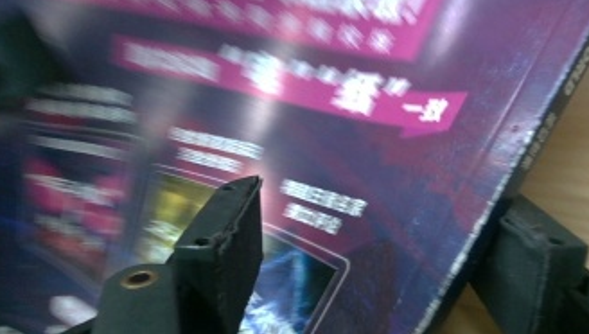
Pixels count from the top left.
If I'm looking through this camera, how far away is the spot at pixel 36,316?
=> 19.6 cm
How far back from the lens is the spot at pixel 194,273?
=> 7.3 cm
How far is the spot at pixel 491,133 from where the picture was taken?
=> 8.0 cm
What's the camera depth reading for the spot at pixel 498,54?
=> 8.3 cm
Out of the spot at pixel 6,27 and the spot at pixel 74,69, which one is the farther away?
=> The spot at pixel 74,69
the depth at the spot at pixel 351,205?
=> 10.8 cm
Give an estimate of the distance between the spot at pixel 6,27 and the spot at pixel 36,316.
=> 15.4 cm
